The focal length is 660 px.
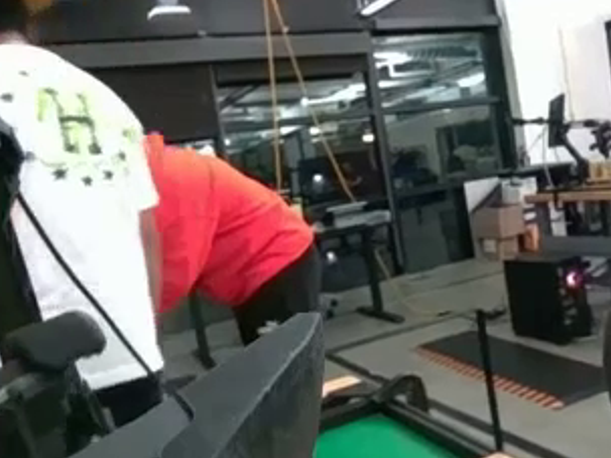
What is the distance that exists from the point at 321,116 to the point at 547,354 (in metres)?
2.56

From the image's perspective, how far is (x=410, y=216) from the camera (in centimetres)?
511.4

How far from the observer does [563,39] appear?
4953mm

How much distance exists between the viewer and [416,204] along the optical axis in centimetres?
512.9

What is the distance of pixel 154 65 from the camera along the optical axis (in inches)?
184.94

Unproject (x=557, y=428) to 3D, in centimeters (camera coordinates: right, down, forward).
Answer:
(93.1, 74.1, 231.5)

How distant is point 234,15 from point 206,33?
0.800 feet

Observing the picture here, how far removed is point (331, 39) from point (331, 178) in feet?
3.39

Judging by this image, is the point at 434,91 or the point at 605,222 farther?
the point at 434,91

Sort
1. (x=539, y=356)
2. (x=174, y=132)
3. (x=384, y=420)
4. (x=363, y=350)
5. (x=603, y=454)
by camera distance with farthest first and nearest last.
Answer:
(x=174, y=132) → (x=363, y=350) → (x=539, y=356) → (x=603, y=454) → (x=384, y=420)

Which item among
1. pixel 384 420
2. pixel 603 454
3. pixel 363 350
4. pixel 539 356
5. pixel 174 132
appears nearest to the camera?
pixel 384 420

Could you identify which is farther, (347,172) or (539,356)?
(347,172)

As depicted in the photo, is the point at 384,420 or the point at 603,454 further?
the point at 603,454

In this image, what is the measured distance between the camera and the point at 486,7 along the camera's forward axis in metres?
5.14

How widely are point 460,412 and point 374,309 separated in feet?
6.32

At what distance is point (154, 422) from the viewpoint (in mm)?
73

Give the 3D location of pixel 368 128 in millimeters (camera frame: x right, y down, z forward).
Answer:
(485, -761, 4981)

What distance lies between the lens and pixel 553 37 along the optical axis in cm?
496.6

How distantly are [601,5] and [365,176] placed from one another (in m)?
2.28

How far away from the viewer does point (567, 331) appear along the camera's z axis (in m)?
3.21

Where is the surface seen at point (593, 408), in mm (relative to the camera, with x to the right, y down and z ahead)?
(1110, 695, 2391)

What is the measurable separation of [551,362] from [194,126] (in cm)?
292.9

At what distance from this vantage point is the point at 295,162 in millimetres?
4882
